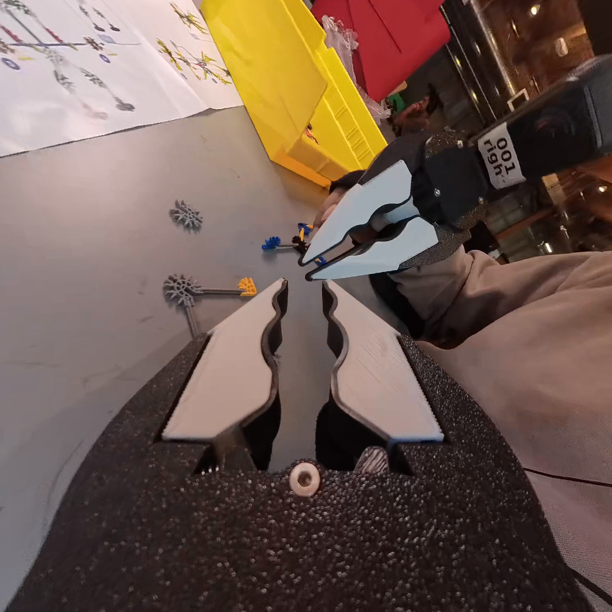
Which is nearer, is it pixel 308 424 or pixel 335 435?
pixel 335 435

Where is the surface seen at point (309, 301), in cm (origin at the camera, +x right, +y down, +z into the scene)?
(0.3, -0.4, 25.9)

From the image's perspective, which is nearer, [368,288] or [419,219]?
[419,219]

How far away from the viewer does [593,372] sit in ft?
0.682

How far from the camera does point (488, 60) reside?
456.4 centimetres

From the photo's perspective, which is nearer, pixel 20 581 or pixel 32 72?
pixel 20 581

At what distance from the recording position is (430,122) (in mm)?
4815

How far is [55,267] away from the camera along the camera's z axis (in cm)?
12.3

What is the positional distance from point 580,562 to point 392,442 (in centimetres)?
19.8

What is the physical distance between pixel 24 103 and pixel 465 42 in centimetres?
682.5

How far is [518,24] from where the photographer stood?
4378 millimetres

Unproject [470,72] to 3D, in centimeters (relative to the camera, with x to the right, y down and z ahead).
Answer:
(286.7, -404.3, 467.6)

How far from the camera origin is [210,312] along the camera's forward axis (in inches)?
6.78

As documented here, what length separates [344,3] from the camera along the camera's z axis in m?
0.738

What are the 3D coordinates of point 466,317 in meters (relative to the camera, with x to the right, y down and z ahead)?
(0.230, 0.018, 0.379)

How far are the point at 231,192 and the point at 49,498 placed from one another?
23.1 centimetres

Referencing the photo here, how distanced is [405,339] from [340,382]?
3.2cm

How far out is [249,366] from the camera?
0.082 m

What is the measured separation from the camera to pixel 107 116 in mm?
184

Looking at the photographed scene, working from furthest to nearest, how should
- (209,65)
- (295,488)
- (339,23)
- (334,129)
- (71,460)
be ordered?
(339,23), (334,129), (209,65), (71,460), (295,488)

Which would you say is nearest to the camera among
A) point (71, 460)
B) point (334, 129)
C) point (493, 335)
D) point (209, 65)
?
point (71, 460)

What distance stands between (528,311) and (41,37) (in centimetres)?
45.2

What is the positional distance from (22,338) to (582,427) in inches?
12.92
